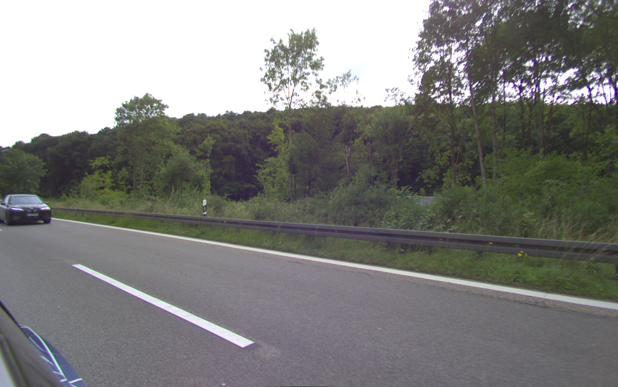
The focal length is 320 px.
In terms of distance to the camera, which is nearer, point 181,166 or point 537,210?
point 537,210

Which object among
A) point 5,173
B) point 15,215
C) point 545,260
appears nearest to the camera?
point 545,260

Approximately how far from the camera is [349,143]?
26342 millimetres

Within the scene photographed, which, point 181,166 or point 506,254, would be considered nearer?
point 506,254

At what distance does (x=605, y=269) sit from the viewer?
16.1 ft

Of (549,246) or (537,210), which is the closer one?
(549,246)

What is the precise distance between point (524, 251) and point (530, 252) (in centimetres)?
10

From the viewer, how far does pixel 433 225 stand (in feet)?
26.5

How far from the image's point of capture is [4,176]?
67.3 meters

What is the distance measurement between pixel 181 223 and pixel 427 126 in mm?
33332

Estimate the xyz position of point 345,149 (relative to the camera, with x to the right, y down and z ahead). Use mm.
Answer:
(3359, -3423, 26183)

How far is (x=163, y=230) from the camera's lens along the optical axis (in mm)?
13857

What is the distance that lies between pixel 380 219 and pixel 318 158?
1938 cm

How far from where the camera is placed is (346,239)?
27.9 ft

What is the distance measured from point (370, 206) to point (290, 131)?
20891 mm

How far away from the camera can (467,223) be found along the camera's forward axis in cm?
882

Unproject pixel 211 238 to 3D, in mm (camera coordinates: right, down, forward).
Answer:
(-3249, 1569, 11253)

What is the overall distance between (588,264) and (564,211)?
3073 millimetres

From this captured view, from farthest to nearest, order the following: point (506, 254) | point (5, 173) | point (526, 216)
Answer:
point (5, 173) > point (526, 216) > point (506, 254)

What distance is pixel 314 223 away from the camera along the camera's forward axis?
995cm

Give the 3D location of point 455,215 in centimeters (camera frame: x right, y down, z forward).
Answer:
(430, 63, 910)

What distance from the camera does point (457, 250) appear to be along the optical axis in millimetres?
6768

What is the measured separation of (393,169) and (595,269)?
21.6 metres
